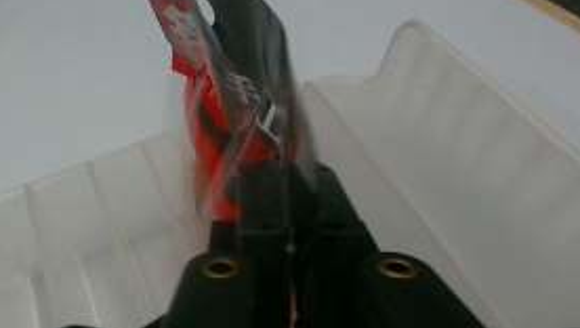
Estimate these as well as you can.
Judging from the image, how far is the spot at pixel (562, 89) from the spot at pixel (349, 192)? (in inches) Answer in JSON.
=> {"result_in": 7.7}
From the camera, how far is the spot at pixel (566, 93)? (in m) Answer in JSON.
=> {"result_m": 0.297}
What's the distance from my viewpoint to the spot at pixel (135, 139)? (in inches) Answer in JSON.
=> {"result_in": 10.5}
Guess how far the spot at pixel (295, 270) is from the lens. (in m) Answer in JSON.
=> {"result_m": 0.083}
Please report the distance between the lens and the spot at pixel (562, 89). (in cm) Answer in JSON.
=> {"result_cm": 29.9}
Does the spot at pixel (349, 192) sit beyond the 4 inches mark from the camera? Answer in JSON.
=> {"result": true}
